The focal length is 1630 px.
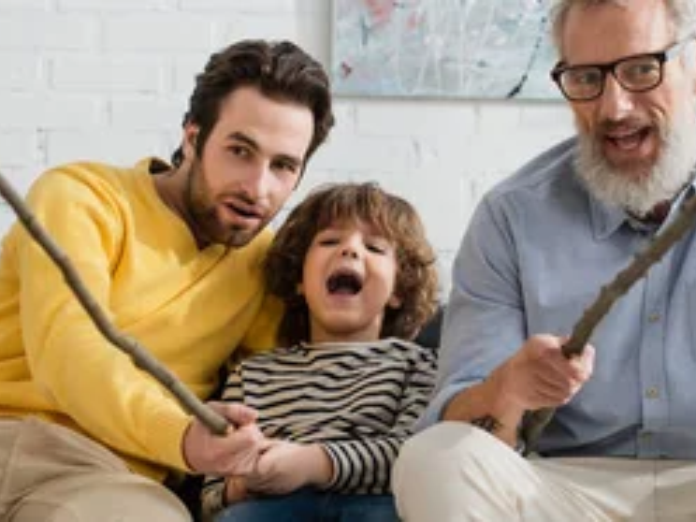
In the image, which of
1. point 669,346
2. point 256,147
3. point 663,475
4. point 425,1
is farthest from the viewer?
point 425,1

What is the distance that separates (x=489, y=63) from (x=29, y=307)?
5.75ft

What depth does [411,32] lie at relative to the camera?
129 inches

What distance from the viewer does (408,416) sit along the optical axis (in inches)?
67.4

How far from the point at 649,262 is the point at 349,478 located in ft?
3.85

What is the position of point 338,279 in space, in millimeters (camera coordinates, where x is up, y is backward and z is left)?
(-20, -1806, 11)

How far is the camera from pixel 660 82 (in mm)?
1485

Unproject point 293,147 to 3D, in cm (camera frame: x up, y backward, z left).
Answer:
(12, -178, 6)

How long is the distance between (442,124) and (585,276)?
1.78 meters

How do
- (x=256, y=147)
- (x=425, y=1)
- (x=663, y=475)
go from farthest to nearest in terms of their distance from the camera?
(x=425, y=1)
(x=256, y=147)
(x=663, y=475)

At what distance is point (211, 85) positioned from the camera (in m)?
1.83

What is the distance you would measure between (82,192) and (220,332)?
8.6 inches

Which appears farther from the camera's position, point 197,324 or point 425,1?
point 425,1

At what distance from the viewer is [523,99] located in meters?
3.31

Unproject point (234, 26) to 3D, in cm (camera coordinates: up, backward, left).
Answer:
(48, -331, 23)

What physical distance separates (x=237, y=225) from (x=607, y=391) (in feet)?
1.56

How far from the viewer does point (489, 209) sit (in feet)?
5.33

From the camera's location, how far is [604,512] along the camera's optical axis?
45.9 inches

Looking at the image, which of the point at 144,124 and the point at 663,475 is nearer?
the point at 663,475

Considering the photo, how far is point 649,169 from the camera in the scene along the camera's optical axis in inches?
59.4

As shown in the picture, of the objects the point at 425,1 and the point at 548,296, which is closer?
the point at 548,296

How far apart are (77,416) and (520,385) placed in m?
0.66

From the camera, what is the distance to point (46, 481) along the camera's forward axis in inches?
65.8
